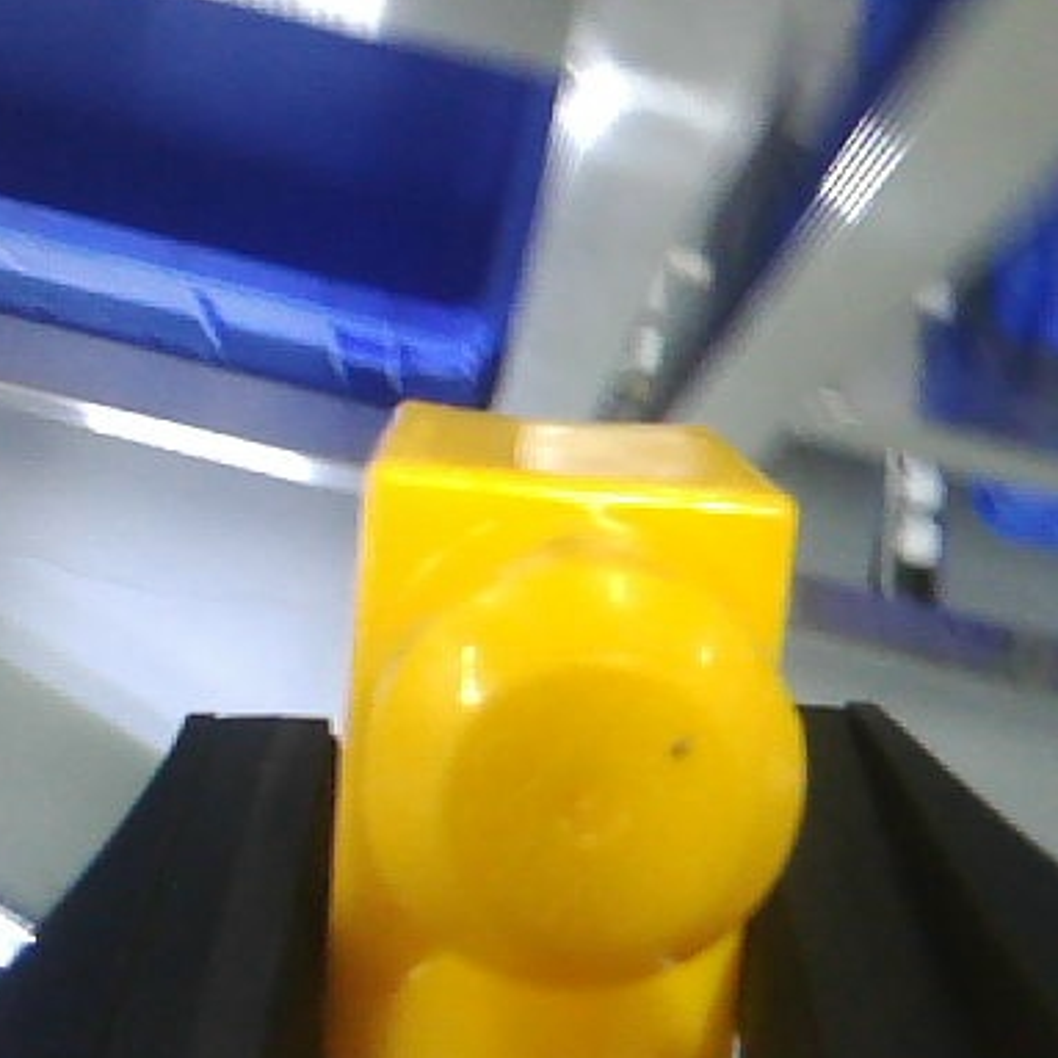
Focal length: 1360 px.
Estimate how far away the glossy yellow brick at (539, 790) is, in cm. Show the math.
Actual size ~ 3.0 cm
Endpoints: (338, 776), (801, 809)
Size in pixels = sqrt((801 - 338)**2 + (809 - 776)**2) = 464 px
Distance = focal length * actual size / size in pixels = 1360 * 3.0 / 464 = 8.8 cm
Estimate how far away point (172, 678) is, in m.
1.036
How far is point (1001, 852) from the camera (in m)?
0.095
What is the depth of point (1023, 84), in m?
0.243
